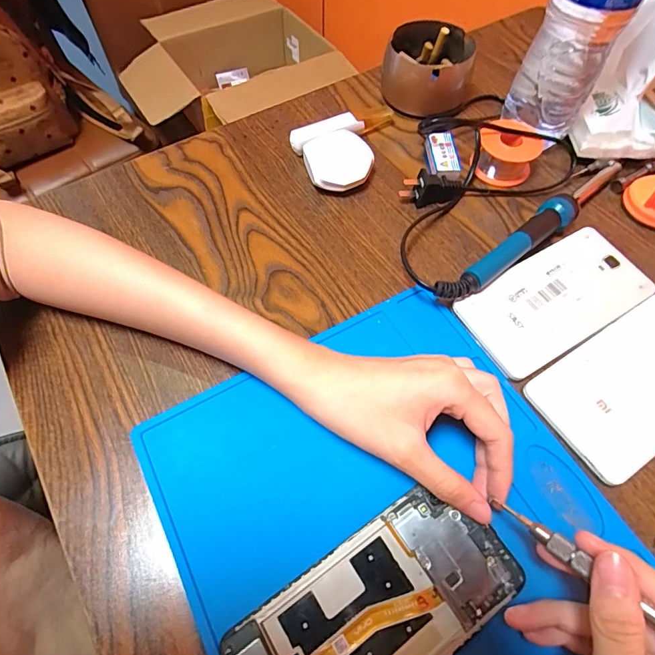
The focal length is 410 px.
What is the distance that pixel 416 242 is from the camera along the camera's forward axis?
0.337 meters

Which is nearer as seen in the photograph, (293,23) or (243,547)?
(243,547)

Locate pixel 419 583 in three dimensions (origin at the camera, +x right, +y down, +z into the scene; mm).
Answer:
(49, 137, 219)

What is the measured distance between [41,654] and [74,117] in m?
0.997

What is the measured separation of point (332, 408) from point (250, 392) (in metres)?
0.071

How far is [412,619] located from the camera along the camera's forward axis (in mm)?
211

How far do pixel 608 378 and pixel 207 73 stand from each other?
0.969 m

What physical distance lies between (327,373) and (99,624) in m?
0.175

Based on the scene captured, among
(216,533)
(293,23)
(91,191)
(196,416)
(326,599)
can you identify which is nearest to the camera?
(326,599)

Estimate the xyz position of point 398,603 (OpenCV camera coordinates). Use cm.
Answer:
(3.7, 14.4, 21.4)

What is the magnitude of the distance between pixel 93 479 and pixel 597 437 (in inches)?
12.20

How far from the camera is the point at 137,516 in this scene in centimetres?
23.9

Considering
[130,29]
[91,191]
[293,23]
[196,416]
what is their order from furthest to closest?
1. [130,29]
2. [293,23]
3. [91,191]
4. [196,416]

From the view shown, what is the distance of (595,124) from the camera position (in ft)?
1.183

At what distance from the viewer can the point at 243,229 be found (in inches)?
13.60

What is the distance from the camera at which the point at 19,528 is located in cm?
26.2

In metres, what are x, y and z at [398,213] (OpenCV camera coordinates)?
(0.061, -0.098, 0.355)

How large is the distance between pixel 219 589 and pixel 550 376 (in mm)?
239

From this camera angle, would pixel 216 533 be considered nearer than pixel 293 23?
Yes

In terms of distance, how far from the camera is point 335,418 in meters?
0.226

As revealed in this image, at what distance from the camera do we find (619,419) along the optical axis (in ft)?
0.844

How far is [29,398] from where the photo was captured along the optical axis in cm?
27.2

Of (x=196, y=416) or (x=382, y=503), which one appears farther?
(x=196, y=416)
